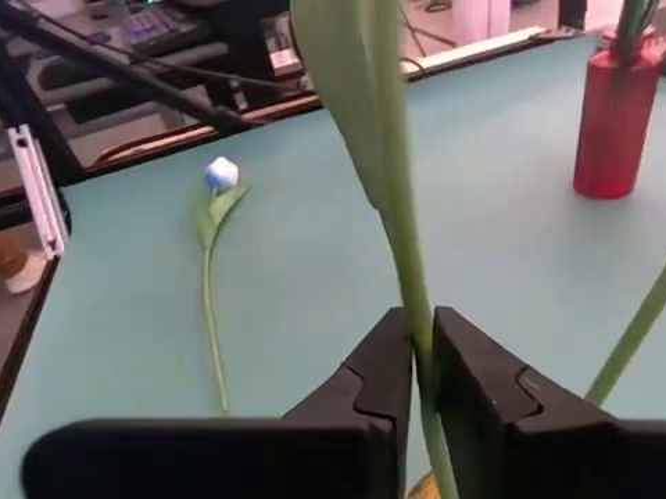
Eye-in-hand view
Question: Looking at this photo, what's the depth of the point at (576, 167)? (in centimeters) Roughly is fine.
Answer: It's 39 centimeters away.

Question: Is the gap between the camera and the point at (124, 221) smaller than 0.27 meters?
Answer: no

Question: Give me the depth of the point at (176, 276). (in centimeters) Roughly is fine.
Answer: The depth is 42 centimeters.

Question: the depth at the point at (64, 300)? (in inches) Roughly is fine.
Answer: 17 inches or so.

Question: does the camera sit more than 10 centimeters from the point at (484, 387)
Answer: no

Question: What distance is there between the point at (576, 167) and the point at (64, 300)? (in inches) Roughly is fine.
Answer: Looks like 19 inches.

